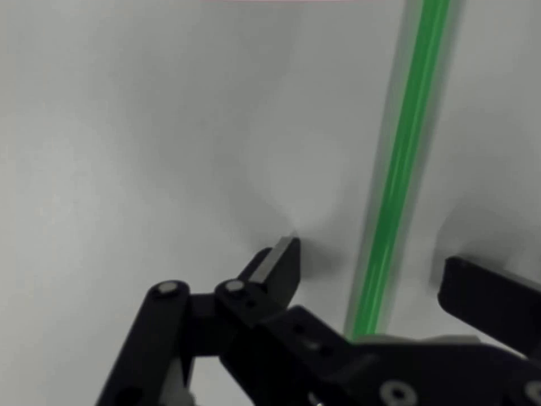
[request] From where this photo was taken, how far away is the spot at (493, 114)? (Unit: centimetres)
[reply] 11.9
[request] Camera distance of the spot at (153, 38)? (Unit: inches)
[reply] 5.6
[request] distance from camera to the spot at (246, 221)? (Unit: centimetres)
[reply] 15.5
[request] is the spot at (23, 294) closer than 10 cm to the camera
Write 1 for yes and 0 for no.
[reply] 0
